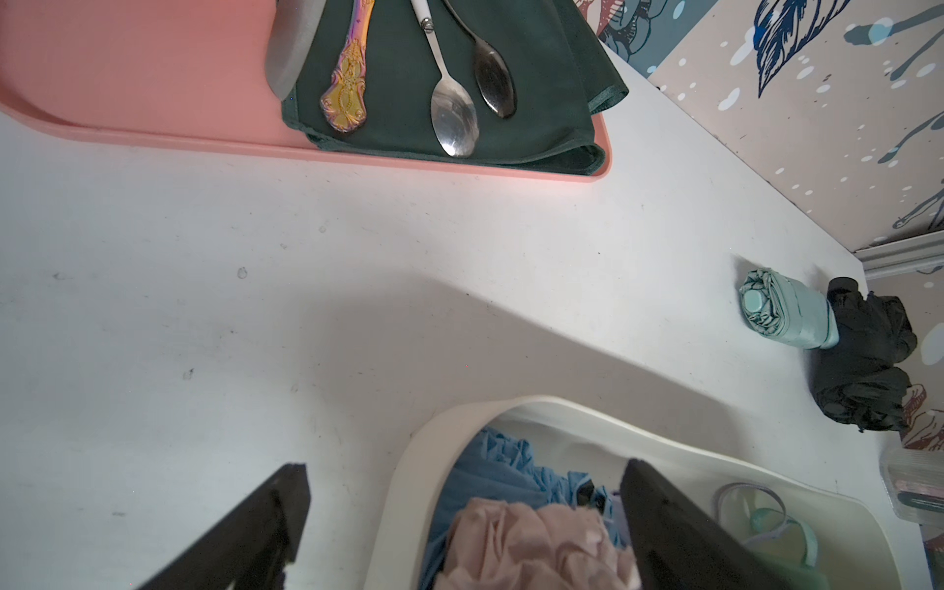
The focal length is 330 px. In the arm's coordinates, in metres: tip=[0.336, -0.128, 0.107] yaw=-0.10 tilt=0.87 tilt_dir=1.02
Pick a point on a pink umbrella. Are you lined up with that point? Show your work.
Pink umbrella: at (536, 542)
Spot straight below the gripper: (386, 438)
Offset right in the picture ≈ 0.020 m
Offset up in the picture ≈ -0.017 m
Picture right, in the arm's axes = (cos(yaw), sin(yaw)) = (cos(-0.10), sin(-0.10)) = (0.995, -0.100)
Picture up, in the arm's axes = (-sin(yaw), cos(yaw)) = (0.100, 0.995)
Move = offset right × picture right + offset up × picture up = 0.020 × (0.995, -0.100) + (-0.017) × (0.100, 0.995) = (0.018, -0.019) m
Goal = tip + move = (0.336, -0.128) + (0.018, -0.019) = (0.354, -0.147) m
Distance to move = √(0.018² + (-0.019)²) = 0.026 m
Lined up (within 0.02 m)? 0.026 ≥ 0.02, so no
